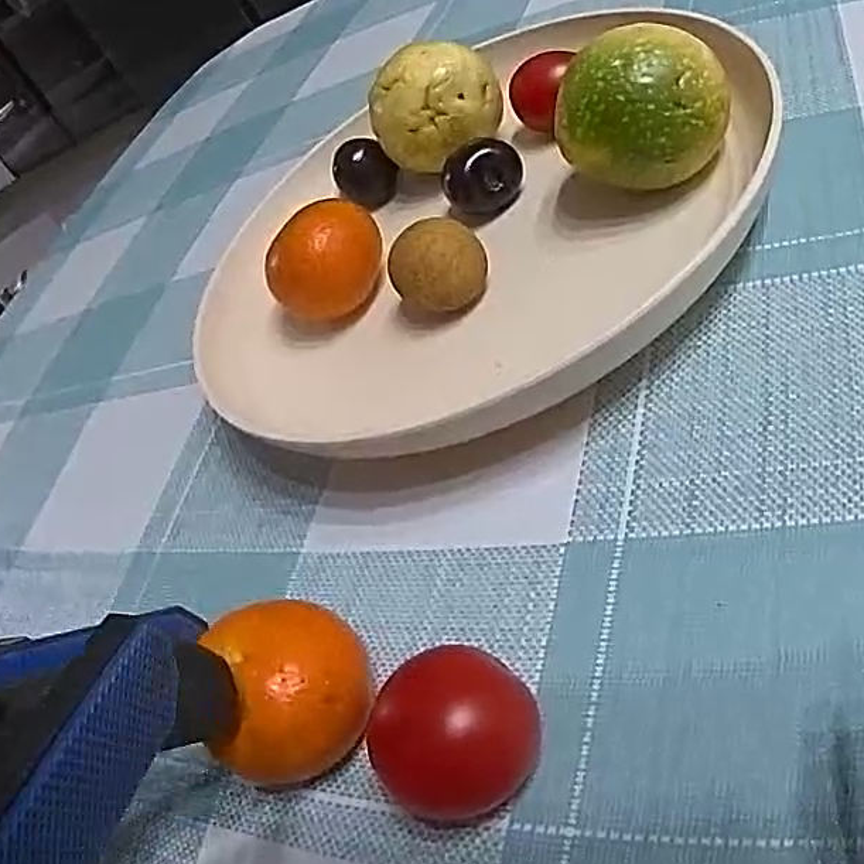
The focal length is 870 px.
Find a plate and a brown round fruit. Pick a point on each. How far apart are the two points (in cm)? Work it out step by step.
Plate: pixel (597, 270), depth ≈ 24.0 cm
Brown round fruit: pixel (439, 270), depth ≈ 23.8 cm
Gap in the image plane ≈ 4.4 cm
Depth gap = 24.0 - 23.8 = 0.2 cm
Straight-line distance = sqrt(gap in the image plane^2 + depth gap^2) = sqrt(4.4^2 + 0.2^2) = 4.4 cm
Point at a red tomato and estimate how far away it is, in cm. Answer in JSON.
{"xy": [456, 717], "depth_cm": 14.0}
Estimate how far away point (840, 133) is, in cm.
24.0
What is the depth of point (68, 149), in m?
2.576
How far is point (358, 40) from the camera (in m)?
0.497
